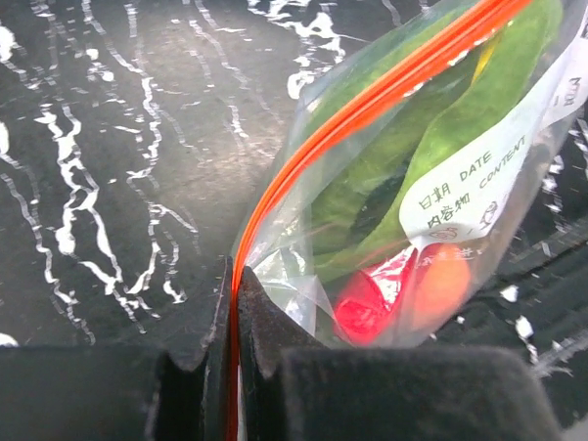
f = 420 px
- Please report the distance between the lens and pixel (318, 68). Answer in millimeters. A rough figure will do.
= 341
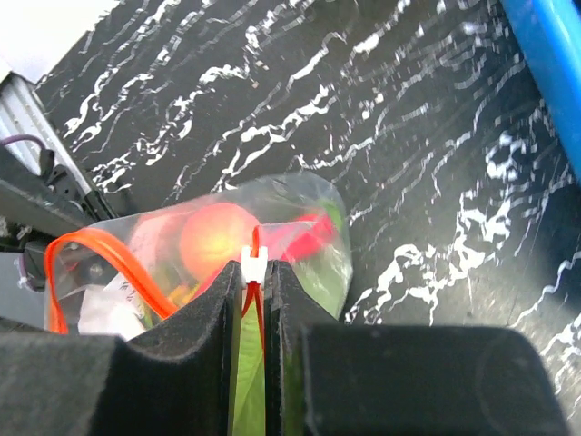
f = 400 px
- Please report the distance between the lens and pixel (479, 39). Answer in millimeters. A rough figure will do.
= 390
